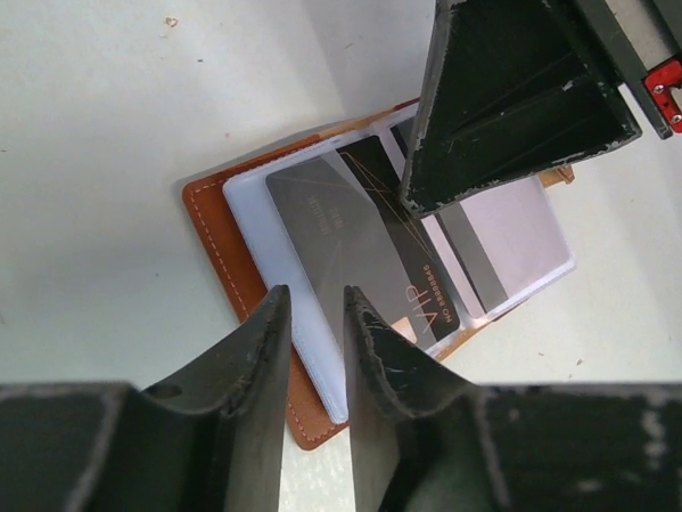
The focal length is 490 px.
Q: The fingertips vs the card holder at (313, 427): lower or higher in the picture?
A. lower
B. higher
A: B
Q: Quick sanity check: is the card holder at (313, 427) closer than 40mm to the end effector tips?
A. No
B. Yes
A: A
